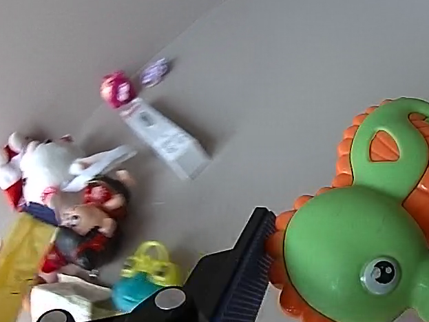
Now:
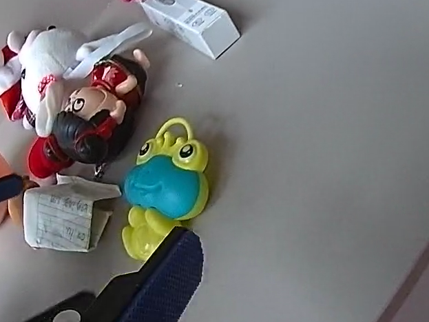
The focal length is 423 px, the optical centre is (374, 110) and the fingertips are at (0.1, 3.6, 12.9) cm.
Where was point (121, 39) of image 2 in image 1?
[108, 160]
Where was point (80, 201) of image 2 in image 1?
[80, 301]
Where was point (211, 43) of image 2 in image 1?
[184, 167]
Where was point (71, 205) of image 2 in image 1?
[73, 303]
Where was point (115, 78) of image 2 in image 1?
[104, 196]
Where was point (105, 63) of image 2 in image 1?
[95, 183]
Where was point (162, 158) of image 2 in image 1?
[143, 275]
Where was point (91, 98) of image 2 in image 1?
[85, 215]
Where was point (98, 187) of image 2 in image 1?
[95, 289]
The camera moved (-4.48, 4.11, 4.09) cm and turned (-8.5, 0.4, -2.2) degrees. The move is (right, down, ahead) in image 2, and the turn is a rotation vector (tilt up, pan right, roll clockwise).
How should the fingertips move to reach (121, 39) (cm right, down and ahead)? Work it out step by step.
Match in image 1: (108, 160)
Lens distortion: too large to triangulate
Depth ~ 27.2 cm
Right of the camera ~ -18.9 cm
Down from the camera ~ -5.3 cm
From the fingertips = (right, down, depth) - fingertips = (-18.9, -5.3, 27.2) - (0.1, 3.6, 12.9) = (-19.0, -8.9, 14.3) cm
Between the fingers? no
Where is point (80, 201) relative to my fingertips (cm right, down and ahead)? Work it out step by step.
Match in image 1: (80, 301)
Lens distortion: too large to triangulate
Depth ~ 20.2 cm
Right of the camera ~ -17.4 cm
Down from the camera ~ 5.4 cm
From the fingertips = (right, down, depth) - fingertips = (-17.4, 5.4, 20.2) - (0.1, 3.6, 12.9) = (-17.5, 1.8, 7.3) cm
Between the fingers? no
